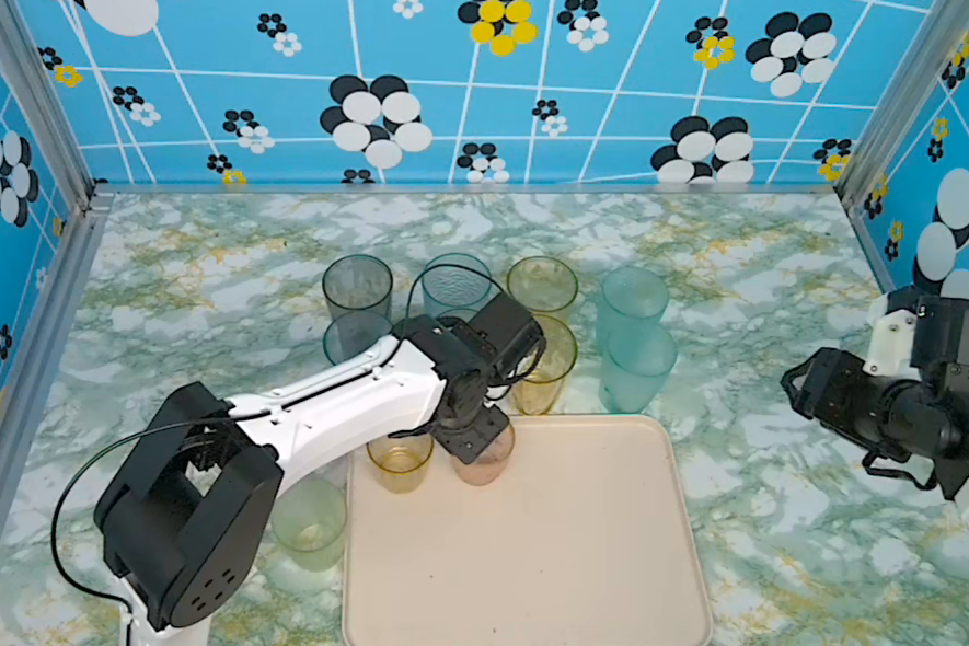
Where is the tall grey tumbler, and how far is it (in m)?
(370, 283), 0.965 m
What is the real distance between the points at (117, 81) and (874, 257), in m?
1.132
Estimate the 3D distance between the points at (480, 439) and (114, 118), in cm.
73.3
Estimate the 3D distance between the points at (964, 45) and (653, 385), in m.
0.592
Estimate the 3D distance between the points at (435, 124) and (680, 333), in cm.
45.3
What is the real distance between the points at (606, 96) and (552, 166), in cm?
14.4
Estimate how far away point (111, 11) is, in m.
1.037
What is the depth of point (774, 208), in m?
1.207
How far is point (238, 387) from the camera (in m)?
1.014
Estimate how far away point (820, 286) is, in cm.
111.0
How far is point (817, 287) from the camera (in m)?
1.108
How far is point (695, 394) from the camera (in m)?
1.005
